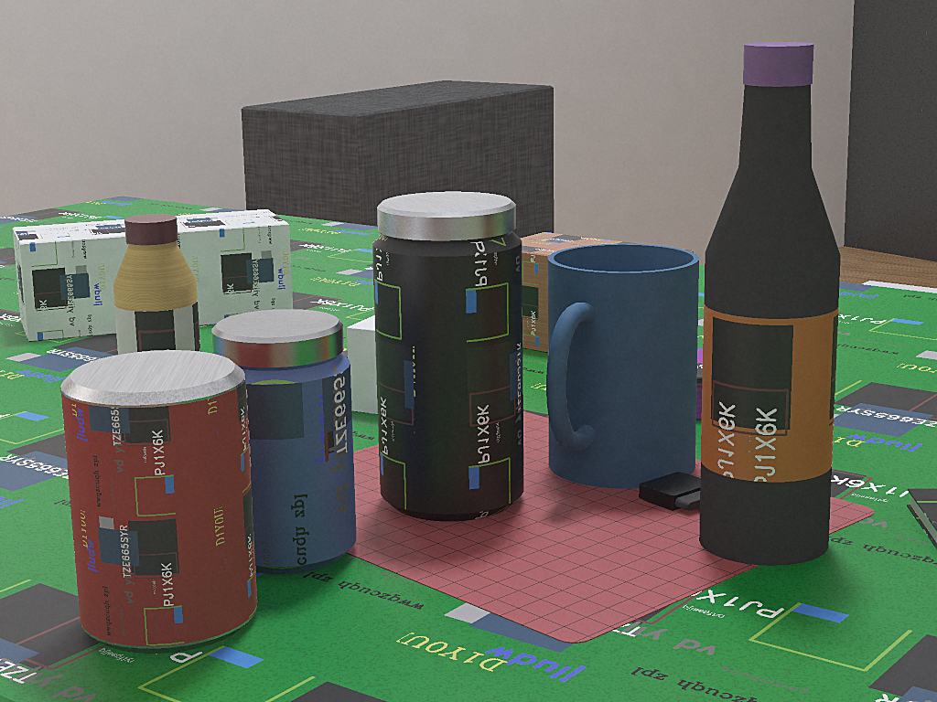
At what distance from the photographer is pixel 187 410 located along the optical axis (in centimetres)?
63.0

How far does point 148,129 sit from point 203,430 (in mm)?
2668

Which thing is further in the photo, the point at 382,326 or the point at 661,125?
the point at 661,125

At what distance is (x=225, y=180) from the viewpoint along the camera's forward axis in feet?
10.951

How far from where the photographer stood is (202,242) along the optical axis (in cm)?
119.4

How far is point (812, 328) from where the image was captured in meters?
0.708

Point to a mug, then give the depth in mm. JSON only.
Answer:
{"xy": [621, 363], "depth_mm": 821}

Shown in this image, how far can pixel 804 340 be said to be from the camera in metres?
0.708

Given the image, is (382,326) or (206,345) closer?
(382,326)

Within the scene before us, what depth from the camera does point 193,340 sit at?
94.8 cm

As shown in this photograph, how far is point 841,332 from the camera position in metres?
1.157

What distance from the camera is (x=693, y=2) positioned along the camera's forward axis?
4.079 metres

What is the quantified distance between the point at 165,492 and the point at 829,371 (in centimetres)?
29.7

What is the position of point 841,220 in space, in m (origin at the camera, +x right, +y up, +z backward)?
(1.062, 0.371, -4.607)

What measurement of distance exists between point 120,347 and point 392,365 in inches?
9.19

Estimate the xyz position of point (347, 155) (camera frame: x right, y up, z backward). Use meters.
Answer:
(-0.198, 0.319, -2.642)

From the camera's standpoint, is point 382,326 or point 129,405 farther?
point 382,326

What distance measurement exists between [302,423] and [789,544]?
226mm

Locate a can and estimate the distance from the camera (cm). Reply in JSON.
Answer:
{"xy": [160, 499], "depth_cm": 63.5}
